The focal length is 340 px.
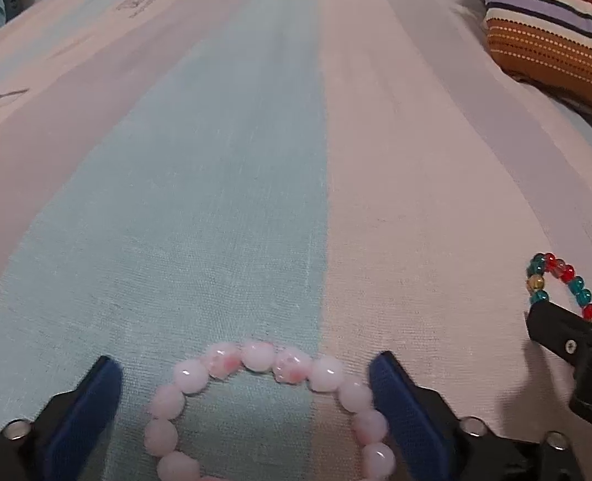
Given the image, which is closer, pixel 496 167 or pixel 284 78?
pixel 496 167

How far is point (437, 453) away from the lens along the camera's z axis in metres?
0.06

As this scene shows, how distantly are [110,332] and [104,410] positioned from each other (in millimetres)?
36

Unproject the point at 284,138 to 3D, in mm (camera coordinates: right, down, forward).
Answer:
(-6, -65, 208)

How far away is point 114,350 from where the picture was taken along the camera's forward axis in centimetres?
10.3

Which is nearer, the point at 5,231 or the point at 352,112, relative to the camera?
the point at 5,231

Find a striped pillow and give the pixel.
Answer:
(579, 25)

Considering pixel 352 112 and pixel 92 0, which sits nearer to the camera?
pixel 352 112

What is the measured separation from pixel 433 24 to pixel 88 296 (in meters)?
0.76

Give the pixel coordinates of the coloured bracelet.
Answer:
(559, 279)

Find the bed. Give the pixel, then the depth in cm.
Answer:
(236, 196), 16.5 cm

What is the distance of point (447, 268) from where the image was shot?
5.87 inches

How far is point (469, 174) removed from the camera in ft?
0.70

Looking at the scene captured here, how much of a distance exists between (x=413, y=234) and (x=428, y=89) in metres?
0.24

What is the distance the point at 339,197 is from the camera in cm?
17.3

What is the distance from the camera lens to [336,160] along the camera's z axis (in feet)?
0.65

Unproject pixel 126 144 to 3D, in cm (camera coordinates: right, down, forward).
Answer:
(-10.6, -6.4, 19.1)

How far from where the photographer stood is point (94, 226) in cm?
14.2

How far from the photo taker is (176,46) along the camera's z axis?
0.34 m

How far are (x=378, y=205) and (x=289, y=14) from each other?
1.530 feet
